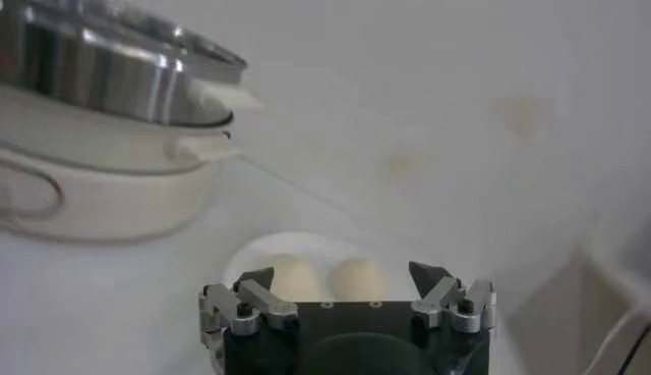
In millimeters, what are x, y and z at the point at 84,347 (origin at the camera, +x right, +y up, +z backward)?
(-181, -115, -247)

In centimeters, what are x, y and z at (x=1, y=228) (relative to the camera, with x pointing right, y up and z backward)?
(-27.1, -2.9, -27.6)

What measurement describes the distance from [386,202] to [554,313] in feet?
1.214

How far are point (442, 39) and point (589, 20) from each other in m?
0.216

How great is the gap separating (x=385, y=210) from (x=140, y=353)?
48.7 cm

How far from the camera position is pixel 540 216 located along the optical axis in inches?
23.10

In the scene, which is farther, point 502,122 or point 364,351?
point 502,122

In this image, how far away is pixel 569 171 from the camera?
0.561 m

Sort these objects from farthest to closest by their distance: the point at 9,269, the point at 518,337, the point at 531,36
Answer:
the point at 518,337
the point at 531,36
the point at 9,269

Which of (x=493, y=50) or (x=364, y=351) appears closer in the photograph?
(x=364, y=351)

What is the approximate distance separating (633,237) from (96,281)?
758 millimetres

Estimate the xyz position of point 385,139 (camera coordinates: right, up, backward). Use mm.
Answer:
(108, 104, -640)

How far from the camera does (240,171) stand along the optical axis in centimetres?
58.1

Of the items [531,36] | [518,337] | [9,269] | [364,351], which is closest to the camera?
[364,351]

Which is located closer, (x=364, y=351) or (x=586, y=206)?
(x=364, y=351)

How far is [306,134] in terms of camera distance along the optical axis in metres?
0.681

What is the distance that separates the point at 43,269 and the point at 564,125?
2.318 ft

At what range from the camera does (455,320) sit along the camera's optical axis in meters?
0.149

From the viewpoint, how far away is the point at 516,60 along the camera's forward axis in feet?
1.814

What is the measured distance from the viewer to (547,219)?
0.584 meters

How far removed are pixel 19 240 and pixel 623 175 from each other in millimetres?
787

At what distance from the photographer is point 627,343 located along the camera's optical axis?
0.579 meters

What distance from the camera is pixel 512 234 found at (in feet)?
1.989
